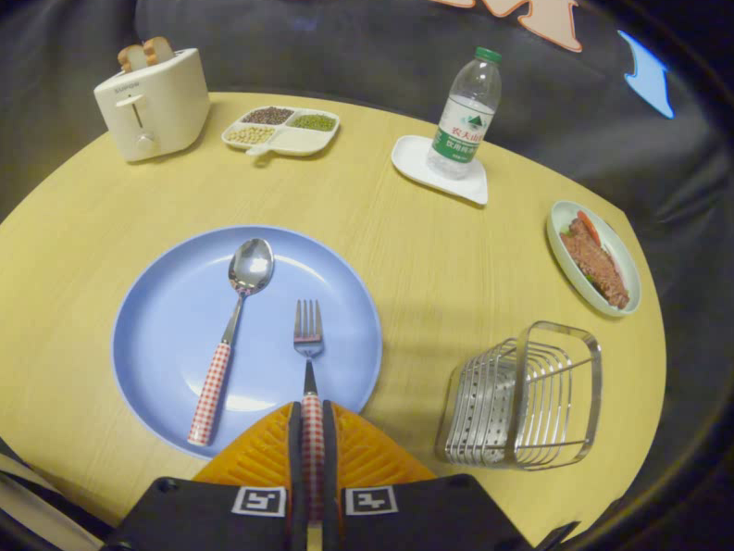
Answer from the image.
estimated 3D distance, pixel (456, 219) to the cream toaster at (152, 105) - 42.1 centimetres
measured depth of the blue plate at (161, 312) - 20.9 centimetres
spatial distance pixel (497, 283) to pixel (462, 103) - 24.5 centimetres
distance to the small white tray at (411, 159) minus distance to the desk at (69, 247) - 17.3 centimetres
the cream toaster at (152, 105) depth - 25.2 centimetres
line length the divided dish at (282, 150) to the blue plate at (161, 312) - 27.5 centimetres
